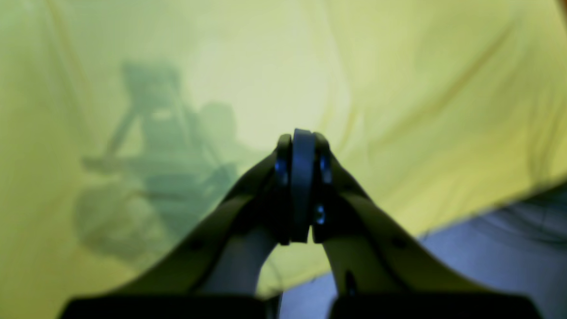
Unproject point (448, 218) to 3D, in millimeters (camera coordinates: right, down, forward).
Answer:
(211, 75, 321)

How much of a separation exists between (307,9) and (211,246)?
274mm

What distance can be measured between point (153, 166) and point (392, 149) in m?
0.262

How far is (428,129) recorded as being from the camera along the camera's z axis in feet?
0.991

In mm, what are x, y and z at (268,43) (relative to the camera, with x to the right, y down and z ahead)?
(-15, -117, 271)

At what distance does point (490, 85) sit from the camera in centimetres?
30.3

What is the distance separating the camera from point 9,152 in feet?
0.859

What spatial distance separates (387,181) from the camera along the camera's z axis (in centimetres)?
30.7

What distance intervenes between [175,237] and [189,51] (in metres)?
0.192

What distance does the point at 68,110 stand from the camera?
259 millimetres

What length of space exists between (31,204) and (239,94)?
0.235 m

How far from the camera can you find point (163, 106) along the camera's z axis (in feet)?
0.875

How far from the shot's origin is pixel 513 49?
300 mm

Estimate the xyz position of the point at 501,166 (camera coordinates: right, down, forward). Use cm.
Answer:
(28.0, 0.8, 31.9)

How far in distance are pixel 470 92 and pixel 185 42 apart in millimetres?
321

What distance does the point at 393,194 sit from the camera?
31.0 cm

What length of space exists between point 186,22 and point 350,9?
16.7 cm

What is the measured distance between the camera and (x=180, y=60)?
0.862 feet
